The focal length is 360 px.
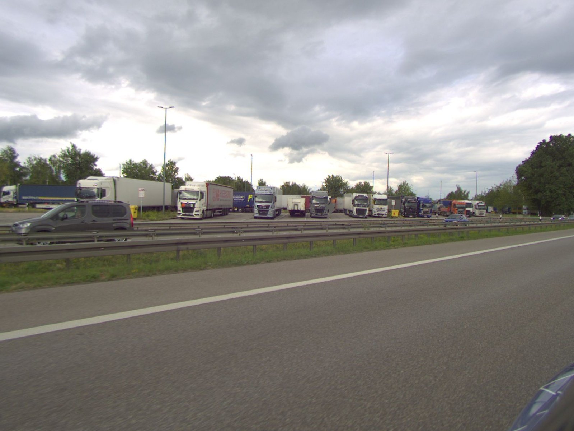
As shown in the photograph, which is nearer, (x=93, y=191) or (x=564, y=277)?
(x=564, y=277)

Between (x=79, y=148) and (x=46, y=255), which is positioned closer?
(x=46, y=255)

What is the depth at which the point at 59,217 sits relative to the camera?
1304 cm

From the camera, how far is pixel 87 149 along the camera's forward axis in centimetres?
7138

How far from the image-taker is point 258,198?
4286cm

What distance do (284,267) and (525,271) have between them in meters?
6.03

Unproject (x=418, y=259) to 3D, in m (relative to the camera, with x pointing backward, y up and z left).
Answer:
(-11.19, -1.30, -4.00)

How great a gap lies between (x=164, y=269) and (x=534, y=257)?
11.6 meters

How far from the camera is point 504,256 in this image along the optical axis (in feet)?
40.1

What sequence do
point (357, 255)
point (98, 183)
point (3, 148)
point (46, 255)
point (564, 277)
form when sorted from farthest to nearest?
point (3, 148)
point (98, 183)
point (357, 255)
point (564, 277)
point (46, 255)

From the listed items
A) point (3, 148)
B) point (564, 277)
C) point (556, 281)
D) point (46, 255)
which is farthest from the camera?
point (3, 148)

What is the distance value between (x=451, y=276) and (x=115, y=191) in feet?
107

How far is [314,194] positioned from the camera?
52387 mm

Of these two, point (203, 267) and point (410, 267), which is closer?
point (203, 267)

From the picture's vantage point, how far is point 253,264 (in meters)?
9.69

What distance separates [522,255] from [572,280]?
461 cm

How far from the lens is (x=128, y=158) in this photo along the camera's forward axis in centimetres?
7774

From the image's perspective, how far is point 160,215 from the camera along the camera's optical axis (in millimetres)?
35933

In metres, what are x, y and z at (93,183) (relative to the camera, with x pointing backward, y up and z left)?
(-31.06, 2.80, 17.49)

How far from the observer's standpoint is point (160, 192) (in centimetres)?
4370

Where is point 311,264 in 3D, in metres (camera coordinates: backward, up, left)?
(-9.96, -1.31, -0.66)

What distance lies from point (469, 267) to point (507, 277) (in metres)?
1.29

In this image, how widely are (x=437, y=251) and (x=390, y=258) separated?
3.09 m
